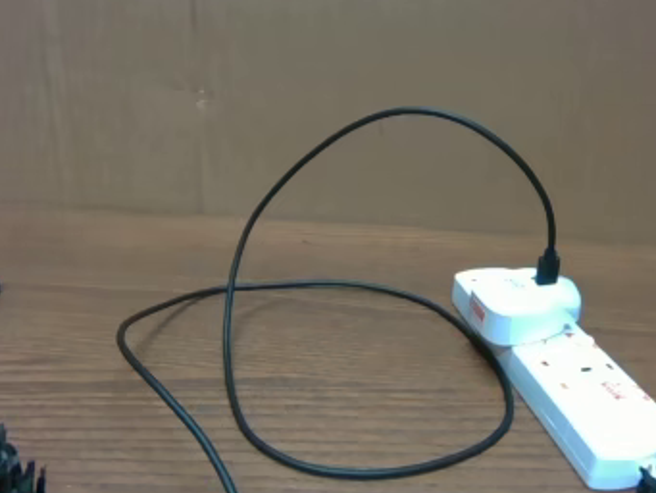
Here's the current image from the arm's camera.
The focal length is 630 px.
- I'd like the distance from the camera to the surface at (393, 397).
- ~15.3 in
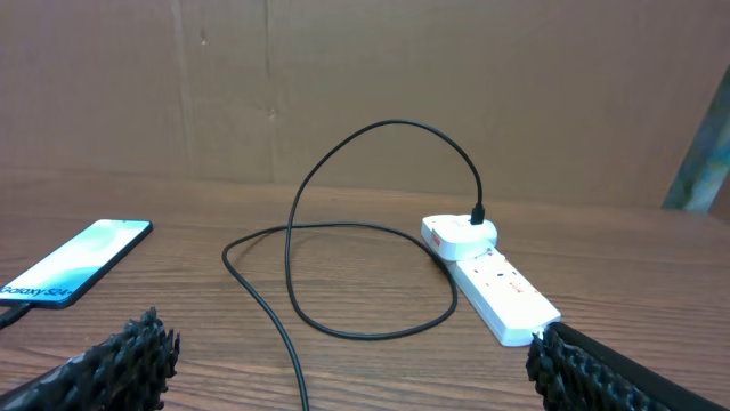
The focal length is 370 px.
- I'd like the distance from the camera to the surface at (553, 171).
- ~23.6 in
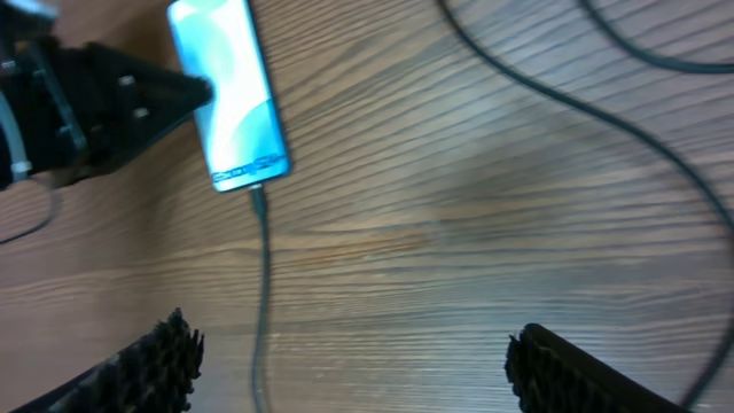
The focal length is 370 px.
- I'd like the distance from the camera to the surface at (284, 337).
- ~12.2 in
